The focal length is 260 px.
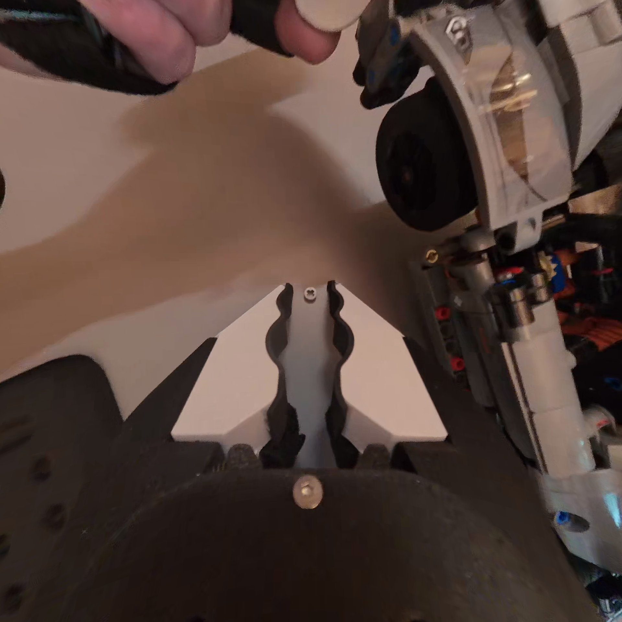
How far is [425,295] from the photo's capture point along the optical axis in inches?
4.38

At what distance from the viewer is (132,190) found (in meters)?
0.163

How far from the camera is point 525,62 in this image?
6.2 centimetres

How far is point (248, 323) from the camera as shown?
101mm

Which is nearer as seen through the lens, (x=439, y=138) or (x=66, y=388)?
(x=439, y=138)

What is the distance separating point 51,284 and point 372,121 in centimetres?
22.4

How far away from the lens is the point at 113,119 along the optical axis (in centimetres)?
16.9

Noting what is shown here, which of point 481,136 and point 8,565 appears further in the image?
point 8,565

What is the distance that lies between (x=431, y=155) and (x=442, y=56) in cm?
2.3

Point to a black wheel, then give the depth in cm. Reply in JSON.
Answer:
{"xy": [424, 168], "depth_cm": 8.6}

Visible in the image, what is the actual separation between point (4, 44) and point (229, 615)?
0.143 metres

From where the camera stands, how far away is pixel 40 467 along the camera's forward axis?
119mm

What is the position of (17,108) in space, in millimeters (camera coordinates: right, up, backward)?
(-189, 131, -168)

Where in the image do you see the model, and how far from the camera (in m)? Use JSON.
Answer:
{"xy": [504, 303], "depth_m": 0.076}

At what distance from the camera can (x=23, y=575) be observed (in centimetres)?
11.1

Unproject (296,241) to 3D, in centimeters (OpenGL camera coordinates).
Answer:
(-0.9, 4.3, -16.1)

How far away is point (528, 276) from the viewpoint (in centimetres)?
7.6

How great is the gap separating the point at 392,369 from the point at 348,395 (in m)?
0.018

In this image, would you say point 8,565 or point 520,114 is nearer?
point 520,114
